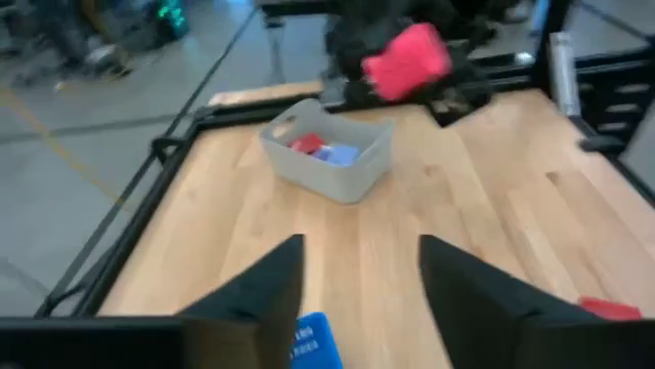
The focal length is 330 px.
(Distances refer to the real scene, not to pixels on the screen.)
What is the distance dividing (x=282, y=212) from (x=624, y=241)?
44.4cm

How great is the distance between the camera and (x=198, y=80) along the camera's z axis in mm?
3173

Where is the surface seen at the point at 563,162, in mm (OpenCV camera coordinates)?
(355, -39, 500)

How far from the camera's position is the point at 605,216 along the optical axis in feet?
1.373

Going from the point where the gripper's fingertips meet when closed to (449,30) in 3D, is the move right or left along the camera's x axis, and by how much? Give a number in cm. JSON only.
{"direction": "right", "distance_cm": 9.3}

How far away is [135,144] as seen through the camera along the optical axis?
2464 mm

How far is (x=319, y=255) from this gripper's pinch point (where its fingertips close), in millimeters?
346

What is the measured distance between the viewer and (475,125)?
0.604 metres

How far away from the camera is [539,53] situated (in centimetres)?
62.9

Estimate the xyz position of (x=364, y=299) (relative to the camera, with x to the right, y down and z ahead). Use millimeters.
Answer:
(41, 131, 390)

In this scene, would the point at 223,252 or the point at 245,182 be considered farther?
the point at 245,182

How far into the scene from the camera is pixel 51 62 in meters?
3.923

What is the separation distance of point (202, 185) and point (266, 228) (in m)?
0.183

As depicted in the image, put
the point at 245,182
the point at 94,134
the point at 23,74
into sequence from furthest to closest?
the point at 23,74 → the point at 94,134 → the point at 245,182

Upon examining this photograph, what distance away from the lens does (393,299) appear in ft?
1.262

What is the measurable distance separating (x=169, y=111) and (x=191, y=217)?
102.87 inches

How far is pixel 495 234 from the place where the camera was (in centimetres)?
42.7

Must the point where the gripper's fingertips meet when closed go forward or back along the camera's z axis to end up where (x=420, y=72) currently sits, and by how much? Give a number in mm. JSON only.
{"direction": "forward", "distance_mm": 113}

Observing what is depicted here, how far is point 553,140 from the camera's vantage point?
1.773 ft

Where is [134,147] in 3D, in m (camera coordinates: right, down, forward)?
(-1.443, -0.303, 2.427)

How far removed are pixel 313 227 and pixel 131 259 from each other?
0.916 feet

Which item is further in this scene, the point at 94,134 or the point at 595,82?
the point at 94,134

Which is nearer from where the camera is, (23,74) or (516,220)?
(516,220)

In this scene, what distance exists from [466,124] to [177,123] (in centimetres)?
253.6

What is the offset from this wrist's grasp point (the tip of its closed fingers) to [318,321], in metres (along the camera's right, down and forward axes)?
(-0.021, 0.109, 0.208)

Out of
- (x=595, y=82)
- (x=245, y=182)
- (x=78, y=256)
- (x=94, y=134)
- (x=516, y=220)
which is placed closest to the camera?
(x=516, y=220)

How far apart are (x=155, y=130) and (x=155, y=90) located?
2.740 feet
